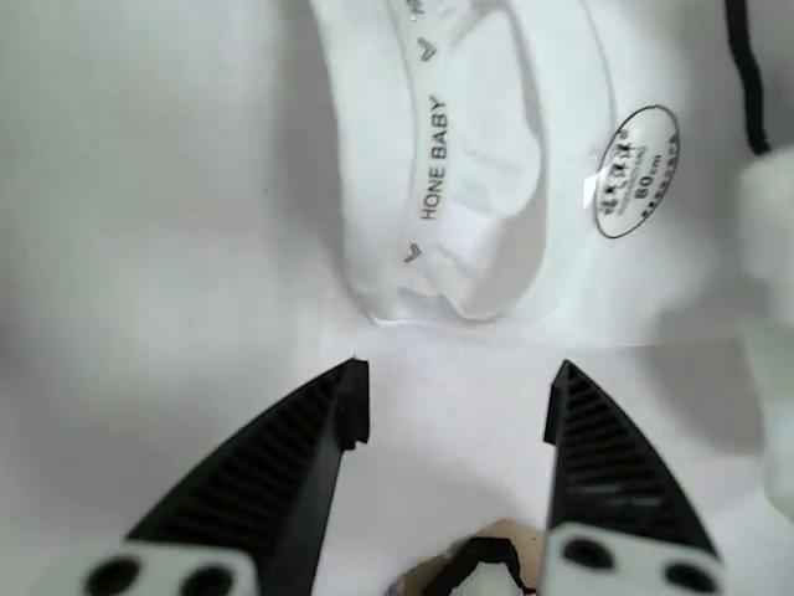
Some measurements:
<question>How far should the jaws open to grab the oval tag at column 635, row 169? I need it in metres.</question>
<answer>about 0.020 m</answer>
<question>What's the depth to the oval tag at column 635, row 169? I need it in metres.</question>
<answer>about 0.153 m</answer>
